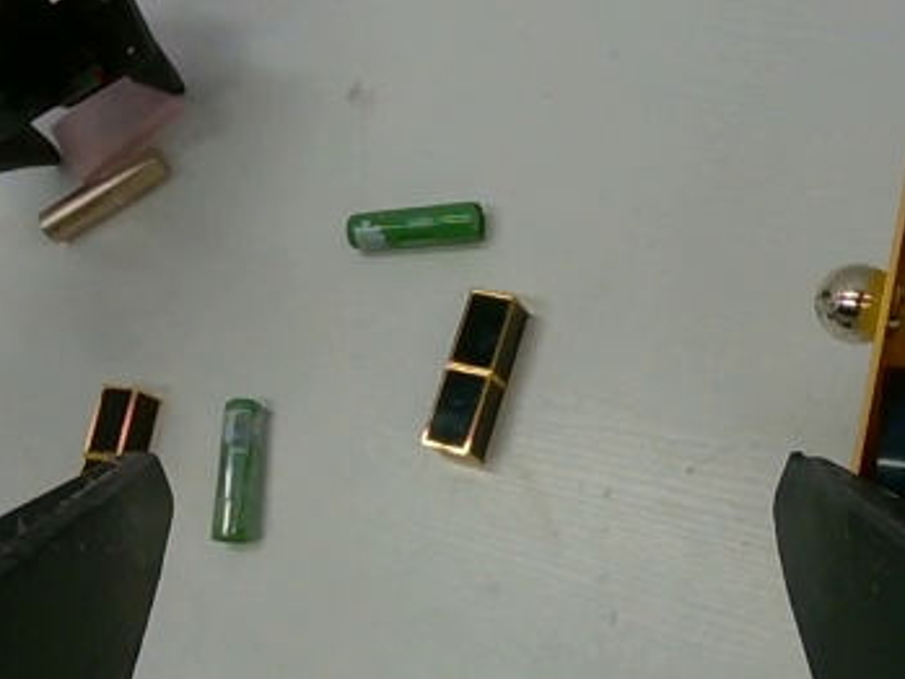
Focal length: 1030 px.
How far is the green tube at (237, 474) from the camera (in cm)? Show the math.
Actual size: about 6.8 cm
Endpoints: (234, 543), (242, 400)
Size in the image = sqrt((242 - 234)^2 + (543 - 400)^2) = 143 px
Depth = focal length * actual size / size in the image = 1030 * 6.8 / 143 = 49.0 cm
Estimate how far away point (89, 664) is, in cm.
12.0
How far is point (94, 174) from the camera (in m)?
0.599
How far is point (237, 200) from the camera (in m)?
0.557
